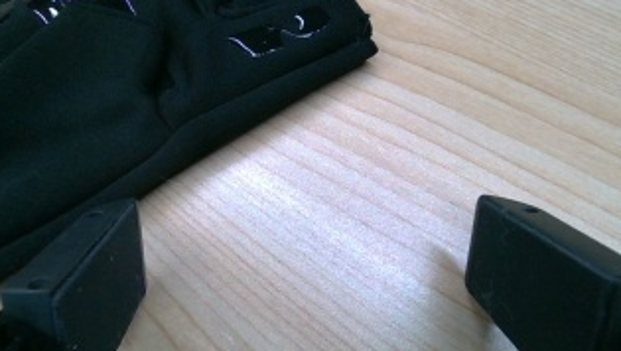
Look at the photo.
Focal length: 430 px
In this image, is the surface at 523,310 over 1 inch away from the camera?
Yes.
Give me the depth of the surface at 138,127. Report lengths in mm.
118 millimeters.
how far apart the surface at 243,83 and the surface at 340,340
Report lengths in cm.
7.7 centimeters.
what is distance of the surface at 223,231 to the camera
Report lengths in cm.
10.9 centimeters.
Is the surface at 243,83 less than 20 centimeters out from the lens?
Yes.
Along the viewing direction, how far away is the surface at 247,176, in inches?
4.6 inches.
